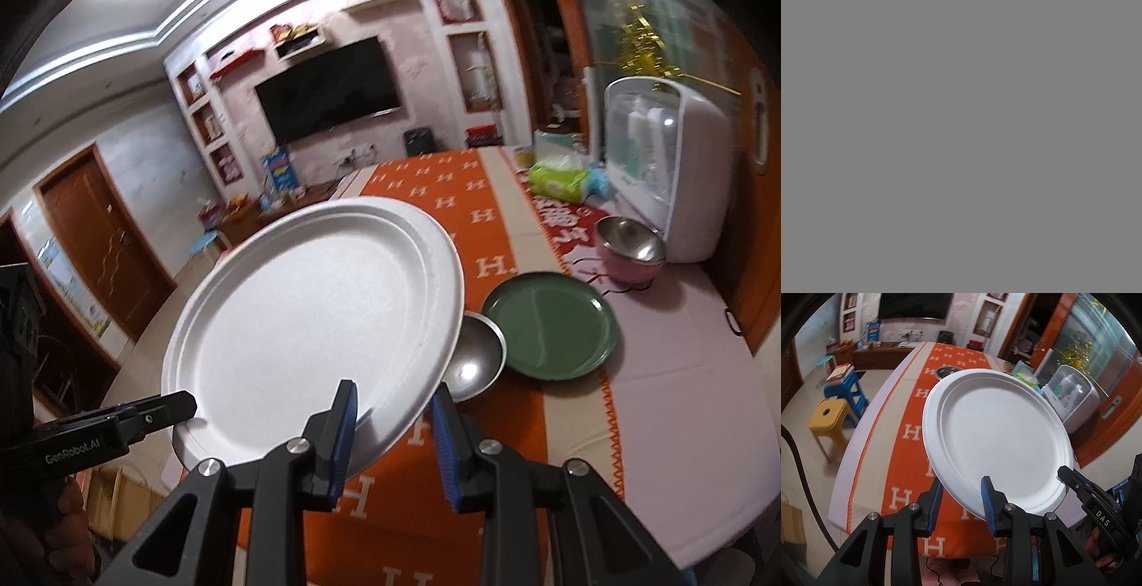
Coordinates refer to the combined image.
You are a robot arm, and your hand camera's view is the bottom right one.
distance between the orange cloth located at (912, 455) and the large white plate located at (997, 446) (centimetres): 22
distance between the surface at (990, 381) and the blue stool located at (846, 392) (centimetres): 121
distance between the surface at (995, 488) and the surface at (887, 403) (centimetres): 40
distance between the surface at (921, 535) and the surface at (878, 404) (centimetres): 43
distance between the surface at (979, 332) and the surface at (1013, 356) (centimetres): 68
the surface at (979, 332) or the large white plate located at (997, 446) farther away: surface at (979, 332)
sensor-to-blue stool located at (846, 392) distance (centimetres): 80
